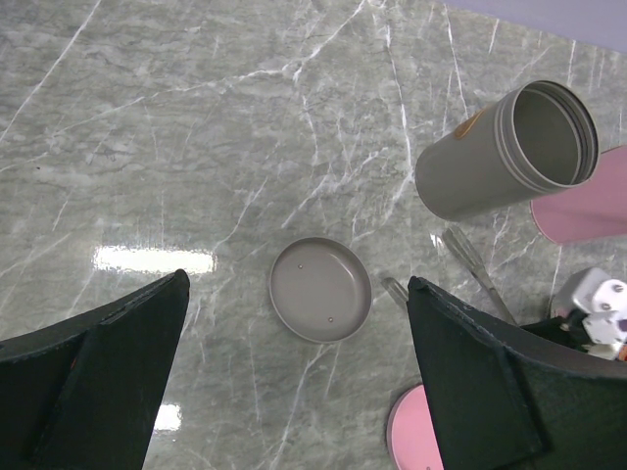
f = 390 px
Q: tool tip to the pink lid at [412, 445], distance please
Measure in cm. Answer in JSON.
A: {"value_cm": 35.4}
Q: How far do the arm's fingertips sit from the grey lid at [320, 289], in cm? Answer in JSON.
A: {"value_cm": 26.8}
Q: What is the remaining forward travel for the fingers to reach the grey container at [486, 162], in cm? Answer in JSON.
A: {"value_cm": 20.8}
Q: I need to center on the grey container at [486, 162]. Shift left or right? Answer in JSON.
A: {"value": "right"}
